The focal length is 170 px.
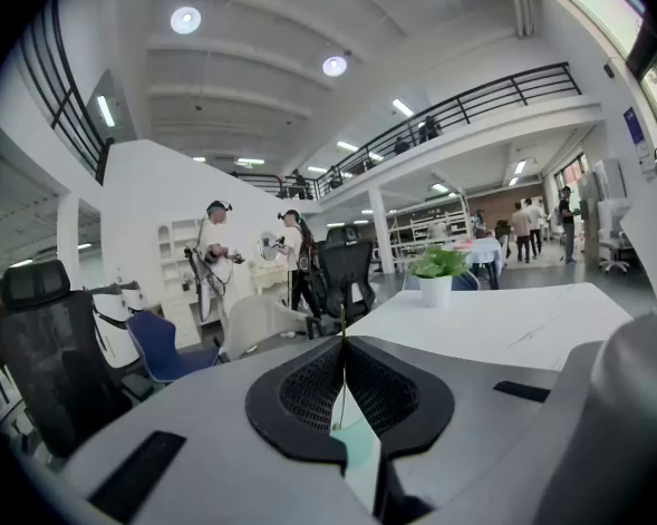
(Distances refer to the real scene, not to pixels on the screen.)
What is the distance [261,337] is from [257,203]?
290.3 cm

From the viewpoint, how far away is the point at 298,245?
6.000 ft

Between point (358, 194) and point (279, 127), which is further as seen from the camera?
point (279, 127)

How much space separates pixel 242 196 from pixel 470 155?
178.44 inches

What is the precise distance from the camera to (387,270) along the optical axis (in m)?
3.97

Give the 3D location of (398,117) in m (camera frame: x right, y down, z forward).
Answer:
(2.412, -5.119, 4.468)

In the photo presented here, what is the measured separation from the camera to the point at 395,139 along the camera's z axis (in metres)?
3.67

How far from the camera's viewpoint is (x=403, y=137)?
333.0cm

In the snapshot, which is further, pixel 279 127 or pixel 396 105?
pixel 279 127

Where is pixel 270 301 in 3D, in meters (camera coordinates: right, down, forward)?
(-0.352, 0.238, 0.992)

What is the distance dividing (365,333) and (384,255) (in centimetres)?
376.7

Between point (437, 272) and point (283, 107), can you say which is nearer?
point (437, 272)

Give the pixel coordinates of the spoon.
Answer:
[343,327]

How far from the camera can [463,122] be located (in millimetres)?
2142

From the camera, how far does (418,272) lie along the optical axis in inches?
15.77

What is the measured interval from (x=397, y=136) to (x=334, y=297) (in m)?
4.46

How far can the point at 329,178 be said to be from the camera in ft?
18.20

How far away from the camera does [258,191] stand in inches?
122.88
